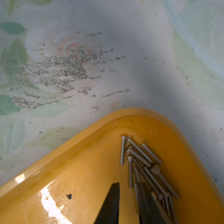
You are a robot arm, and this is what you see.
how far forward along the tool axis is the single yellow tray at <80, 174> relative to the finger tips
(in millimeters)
Approx. 37 mm.
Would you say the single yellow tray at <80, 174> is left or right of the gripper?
Left.
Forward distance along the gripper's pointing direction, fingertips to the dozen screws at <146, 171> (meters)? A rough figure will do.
Approx. 0.05 m.
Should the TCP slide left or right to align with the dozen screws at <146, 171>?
Right.
